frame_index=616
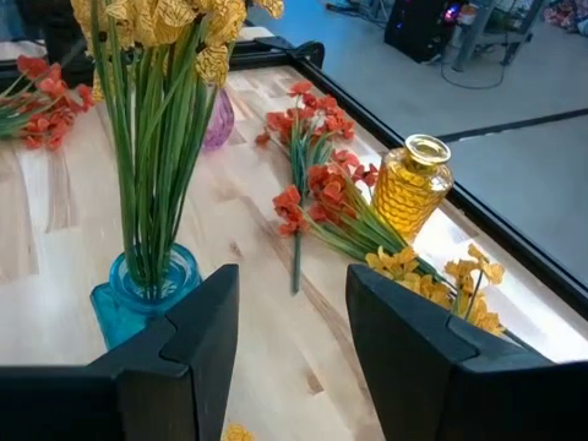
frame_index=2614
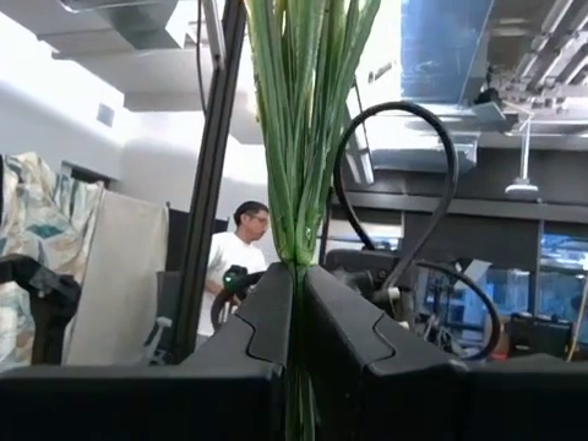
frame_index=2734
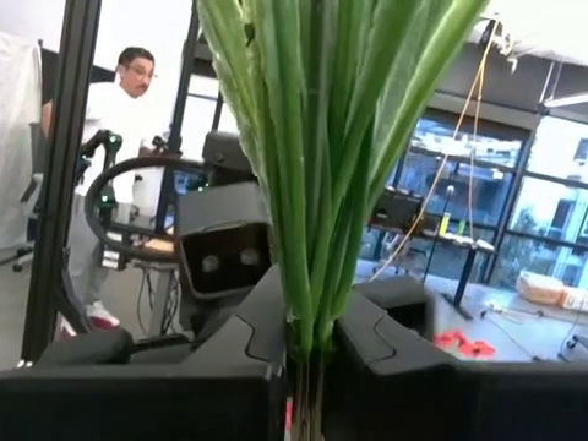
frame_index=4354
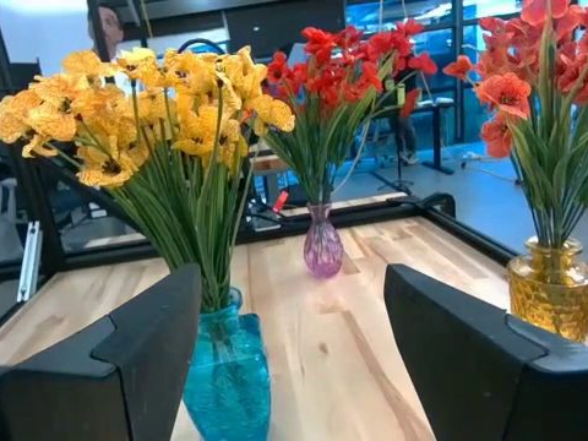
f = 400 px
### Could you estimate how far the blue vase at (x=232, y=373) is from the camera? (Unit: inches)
11.2

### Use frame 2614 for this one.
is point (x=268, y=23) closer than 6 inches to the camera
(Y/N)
Y

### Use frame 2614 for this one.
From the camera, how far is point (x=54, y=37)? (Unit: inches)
142.3

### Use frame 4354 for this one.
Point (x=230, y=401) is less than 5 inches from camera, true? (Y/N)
N

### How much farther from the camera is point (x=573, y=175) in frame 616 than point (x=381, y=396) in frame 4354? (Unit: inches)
77.4

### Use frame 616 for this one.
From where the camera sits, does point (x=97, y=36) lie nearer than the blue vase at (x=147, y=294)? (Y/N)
Y

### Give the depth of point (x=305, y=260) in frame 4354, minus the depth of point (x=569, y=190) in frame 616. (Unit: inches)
-63.2

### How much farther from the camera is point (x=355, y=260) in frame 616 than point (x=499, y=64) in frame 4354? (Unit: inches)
3.0

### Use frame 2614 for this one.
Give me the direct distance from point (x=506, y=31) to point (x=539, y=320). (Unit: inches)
90.0

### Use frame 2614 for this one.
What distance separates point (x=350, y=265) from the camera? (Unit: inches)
9.8

